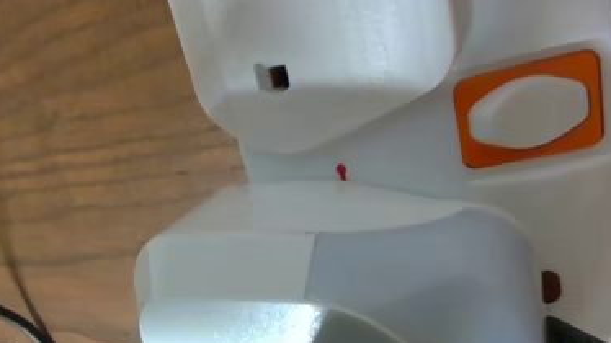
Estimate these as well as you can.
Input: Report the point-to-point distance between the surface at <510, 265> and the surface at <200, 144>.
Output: 8.8 cm
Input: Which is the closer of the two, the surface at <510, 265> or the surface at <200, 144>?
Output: the surface at <510, 265>
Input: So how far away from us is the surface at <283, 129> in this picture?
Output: 9.9 cm
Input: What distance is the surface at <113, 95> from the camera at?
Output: 14.5 cm
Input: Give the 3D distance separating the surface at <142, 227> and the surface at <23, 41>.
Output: 6.6 cm
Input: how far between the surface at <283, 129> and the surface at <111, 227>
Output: 9.2 cm
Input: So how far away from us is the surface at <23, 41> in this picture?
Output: 14.9 cm
